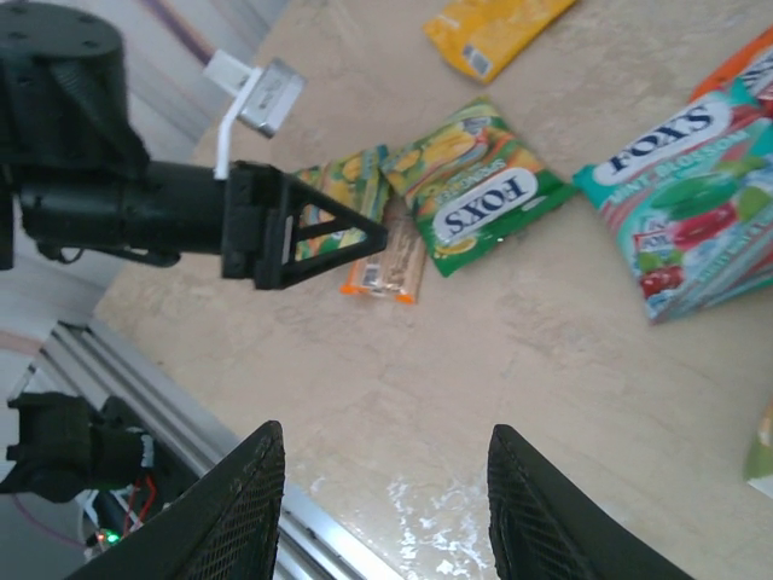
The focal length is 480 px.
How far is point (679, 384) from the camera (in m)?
0.333
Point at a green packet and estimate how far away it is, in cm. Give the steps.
Pixel: (471, 181)
Edges: (414, 218), (525, 147)
Apparent size = √((525 - 414)² + (218 - 147)²) = 132 px
Physical size ≈ 12.1 cm
Depth = focal length × physical size / apparent size = 480 × 12.1 / 132 = 44.0 cm
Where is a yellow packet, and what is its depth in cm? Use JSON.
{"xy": [478, 35], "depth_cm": 52.0}
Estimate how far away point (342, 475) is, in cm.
42.3
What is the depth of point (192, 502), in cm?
6.8
